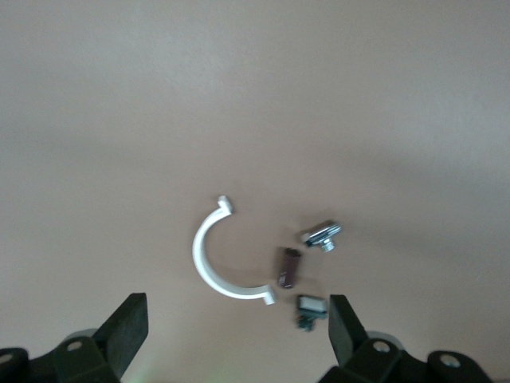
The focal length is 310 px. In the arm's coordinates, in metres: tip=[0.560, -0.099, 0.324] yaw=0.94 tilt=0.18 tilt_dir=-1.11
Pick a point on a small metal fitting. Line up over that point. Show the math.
Small metal fitting: pixel (319, 235)
Where the gripper would land: (267, 183)
Gap right in the image ≈ 0.081 m
Gap up in the image ≈ -0.081 m
Image right, in the arm's axes = (cos(yaw), sin(yaw)) = (cos(0.94), sin(0.94)) = (0.590, 0.808)
Image up, in the arm's axes = (-sin(yaw), cos(yaw)) = (-0.808, 0.590)
Move = gap right × image right + gap up × image up = 0.081 × (0.590, 0.808) + (-0.081) × (-0.808, 0.590) = (0.113, 0.018) m
New position = tip + move = (0.560, -0.099) + (0.113, 0.018) = (0.673, -0.081) m
Distance to move = √(0.113² + 0.018²) = 0.114 m
Lined up to begin with (within 0.02 m)? 0.114 ≥ 0.02, so no
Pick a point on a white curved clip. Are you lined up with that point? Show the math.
White curved clip: pixel (213, 279)
Where the gripper would land: (267, 183)
Gap right in the image ≈ -0.095 m
Gap up in the image ≈ -0.166 m
Image right, in the arm's axes = (cos(yaw), sin(yaw)) = (cos(0.94), sin(0.94)) = (0.590, 0.808)
Image up, in the arm's axes = (-sin(yaw), cos(yaw)) = (-0.808, 0.590)
Move = gap right × image right + gap up × image up = -0.095 × (0.590, 0.808) + (-0.166) × (-0.808, 0.590) = (0.078, -0.175) m
New position = tip + move = (0.560, -0.099) + (0.078, -0.175) = (0.638, -0.274) m
Distance to move = √(0.078² + (-0.175)²) = 0.192 m
Lined up (within 0.02 m)? 0.192 ≥ 0.02, so no
